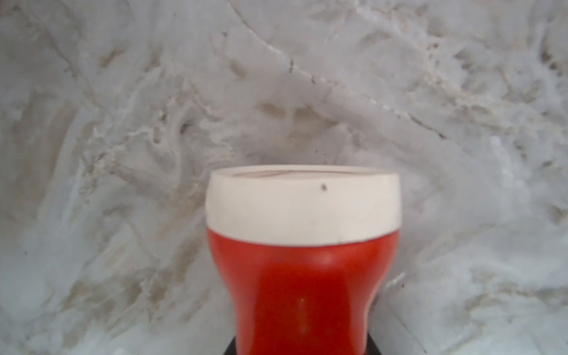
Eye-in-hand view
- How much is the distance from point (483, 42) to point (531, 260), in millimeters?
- Around 66 mm, point to point.
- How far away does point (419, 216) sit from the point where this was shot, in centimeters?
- The camera is 8.8 cm from point (419, 216).
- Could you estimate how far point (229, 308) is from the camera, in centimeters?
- Its depth is about 10.0 cm.
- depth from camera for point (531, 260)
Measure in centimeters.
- The depth is 8.1 cm.
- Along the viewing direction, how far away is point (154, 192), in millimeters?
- 105 mm from the camera.
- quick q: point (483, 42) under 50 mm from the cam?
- no
